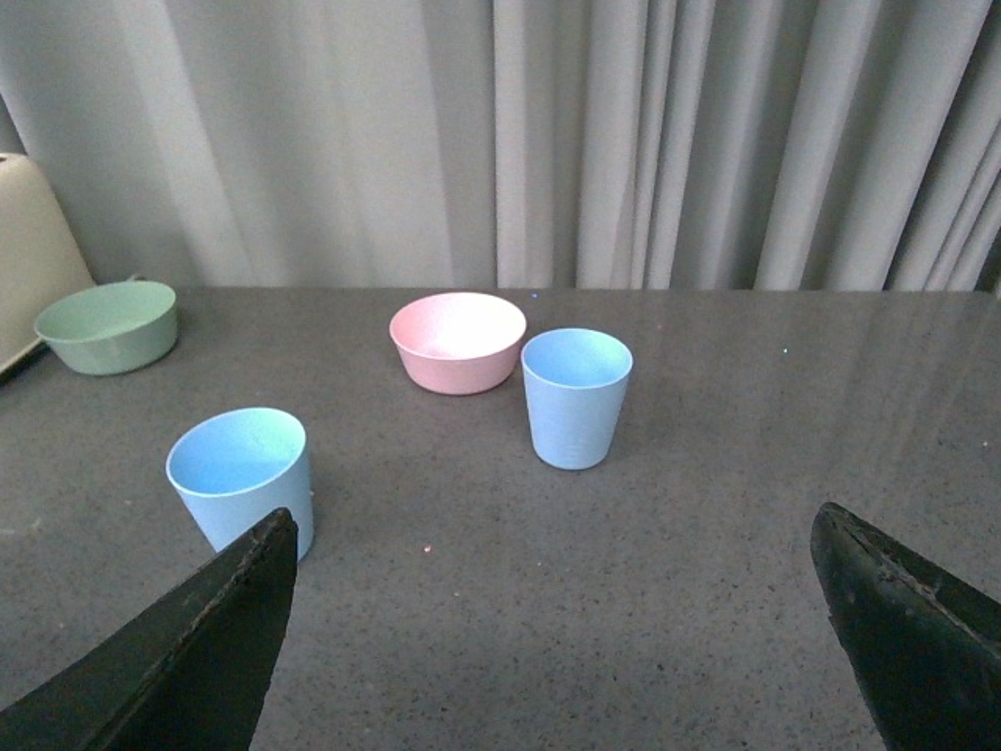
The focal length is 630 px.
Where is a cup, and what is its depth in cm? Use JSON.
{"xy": [574, 368], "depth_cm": 47.6}
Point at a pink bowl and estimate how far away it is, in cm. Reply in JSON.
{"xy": [457, 340], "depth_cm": 60.5}
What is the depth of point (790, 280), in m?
0.704
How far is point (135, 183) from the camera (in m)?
0.691
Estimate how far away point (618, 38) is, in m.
0.548
